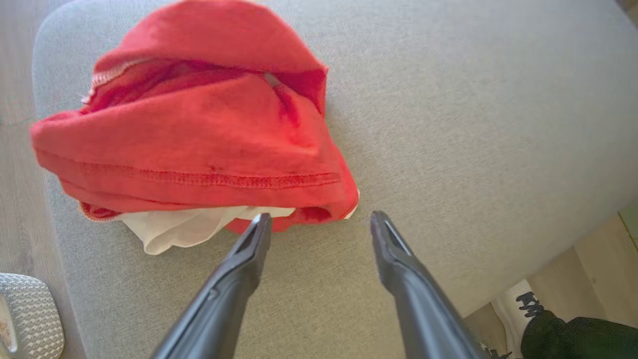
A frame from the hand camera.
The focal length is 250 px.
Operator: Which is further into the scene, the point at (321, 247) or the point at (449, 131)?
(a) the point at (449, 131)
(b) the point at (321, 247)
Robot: (a)
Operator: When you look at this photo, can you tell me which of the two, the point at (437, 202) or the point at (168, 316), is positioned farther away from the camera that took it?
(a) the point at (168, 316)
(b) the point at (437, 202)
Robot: (b)
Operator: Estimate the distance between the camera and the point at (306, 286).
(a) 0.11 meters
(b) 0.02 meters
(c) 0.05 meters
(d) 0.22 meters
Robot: (d)
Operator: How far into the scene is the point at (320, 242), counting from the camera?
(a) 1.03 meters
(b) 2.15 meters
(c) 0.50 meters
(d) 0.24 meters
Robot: (d)
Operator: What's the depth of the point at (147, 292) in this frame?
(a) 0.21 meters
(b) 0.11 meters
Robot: (a)
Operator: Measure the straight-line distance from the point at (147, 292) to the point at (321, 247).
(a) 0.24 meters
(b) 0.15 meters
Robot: (b)
